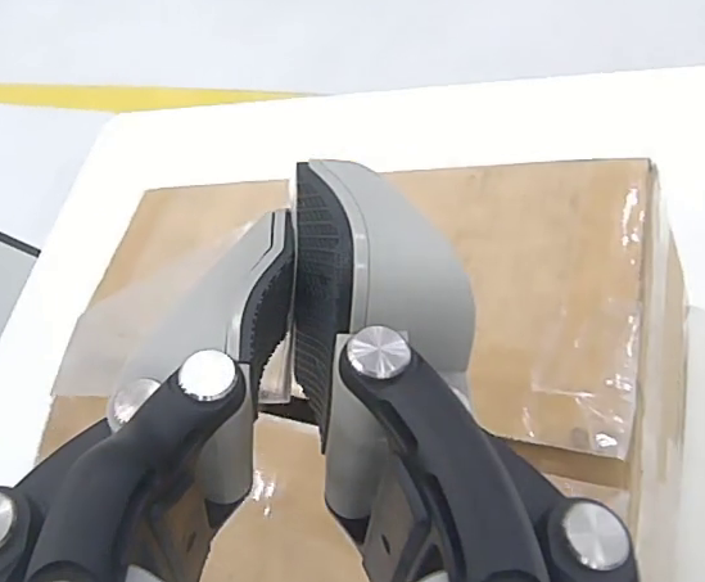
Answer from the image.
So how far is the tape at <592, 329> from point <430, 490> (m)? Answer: 0.174
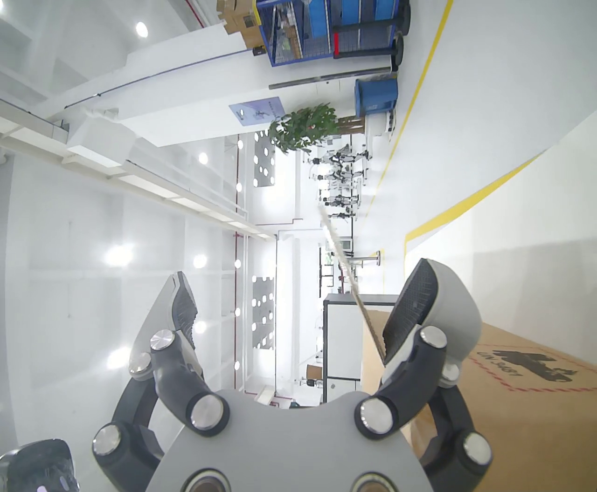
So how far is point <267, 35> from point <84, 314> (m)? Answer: 4.678
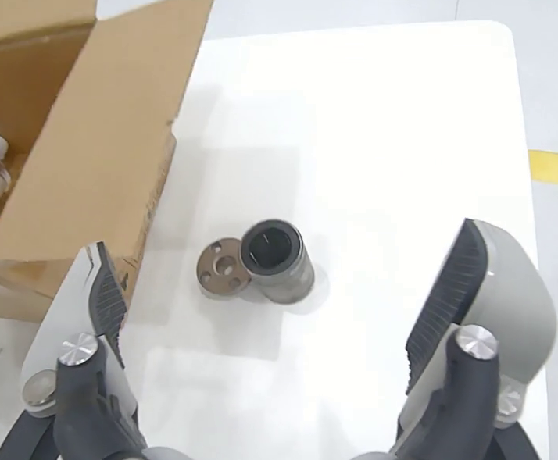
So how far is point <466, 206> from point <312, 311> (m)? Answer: 0.166
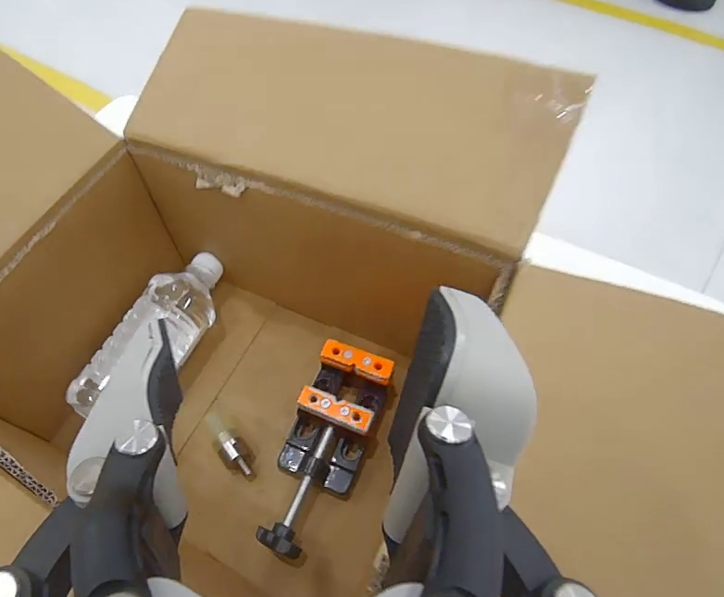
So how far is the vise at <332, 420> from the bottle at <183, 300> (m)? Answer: 0.167
